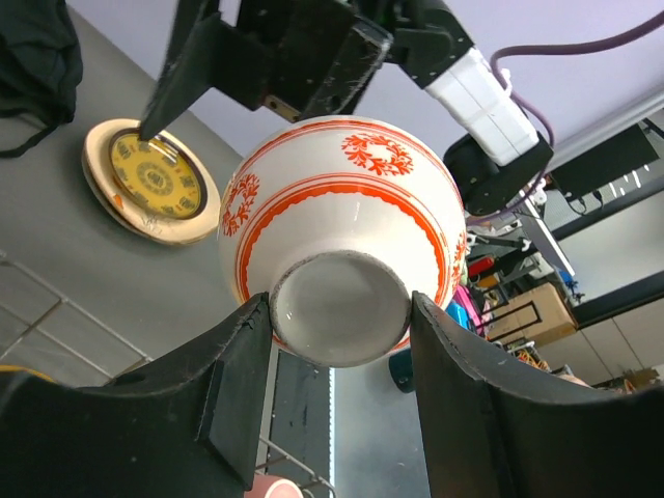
* **true width of the cream bird-painted plate:** 19.6 cm.
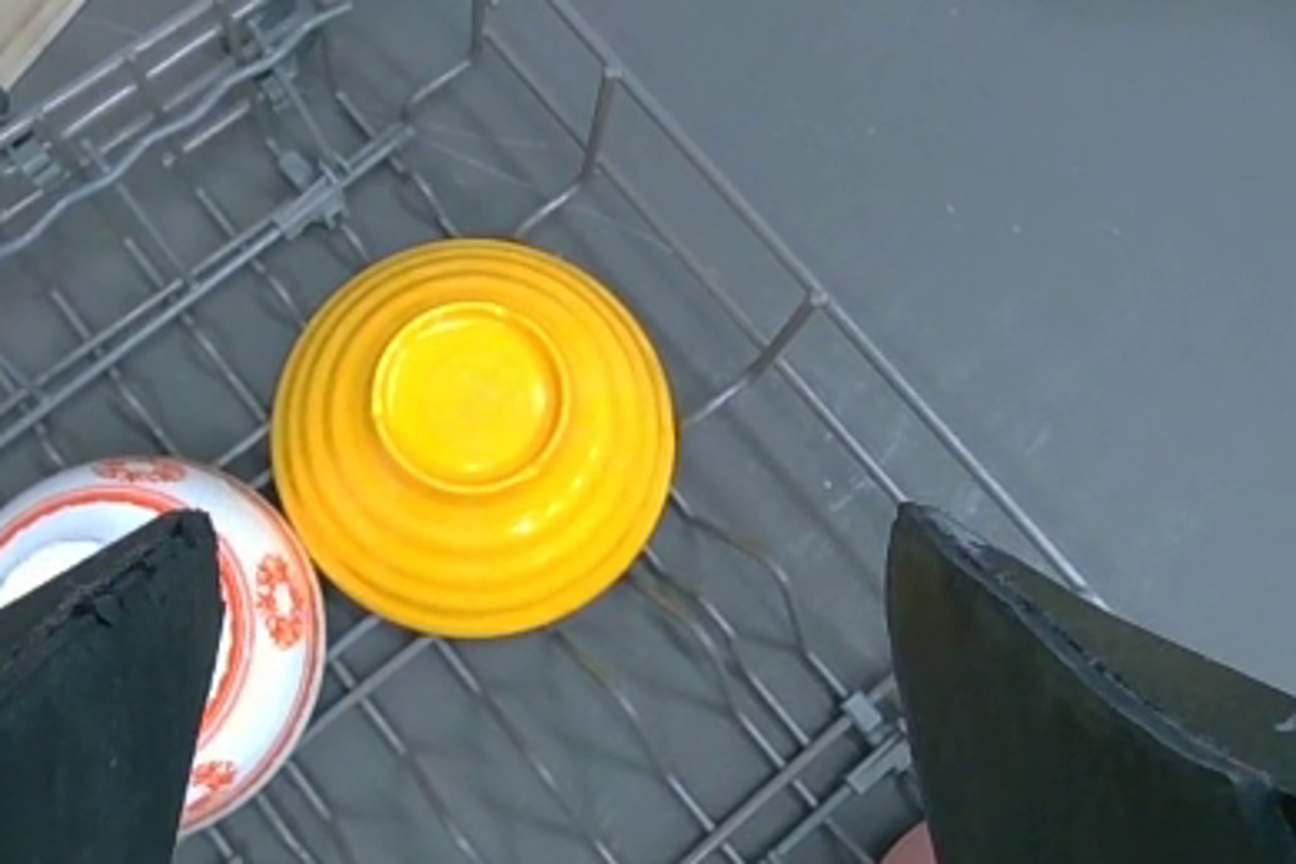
* **true width of the yellow plate located at (473, 423):** 12.1 cm.
